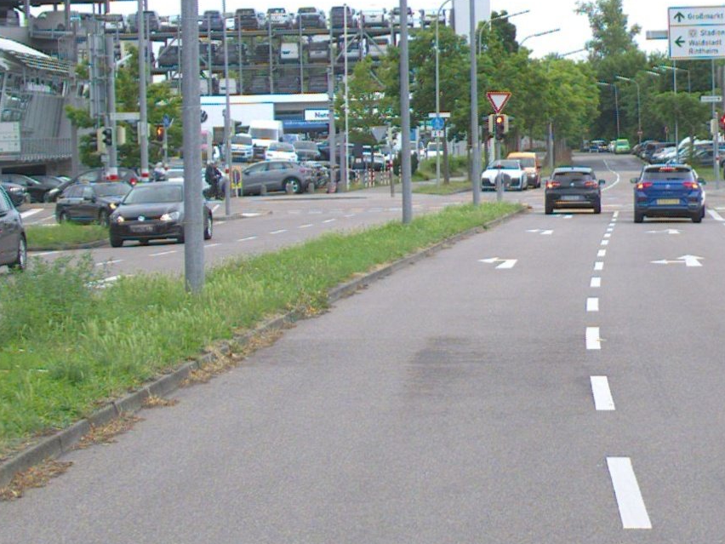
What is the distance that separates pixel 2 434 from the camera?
46.8ft

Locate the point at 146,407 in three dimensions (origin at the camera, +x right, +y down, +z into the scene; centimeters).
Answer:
(-130, 81, 1767)

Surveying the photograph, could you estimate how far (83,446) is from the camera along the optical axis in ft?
50.5

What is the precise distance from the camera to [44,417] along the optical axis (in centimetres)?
1534

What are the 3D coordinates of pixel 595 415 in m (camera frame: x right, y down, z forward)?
(1.40, 0.86, 17.49)

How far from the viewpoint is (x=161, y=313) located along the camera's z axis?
23.6 m

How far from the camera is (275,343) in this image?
78.3ft

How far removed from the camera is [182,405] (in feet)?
59.1

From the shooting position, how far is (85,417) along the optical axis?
1596 cm

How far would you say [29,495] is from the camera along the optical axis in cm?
1344

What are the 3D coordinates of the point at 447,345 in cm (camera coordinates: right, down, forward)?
(69, 59, 2380)

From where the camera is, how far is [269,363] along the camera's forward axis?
863 inches
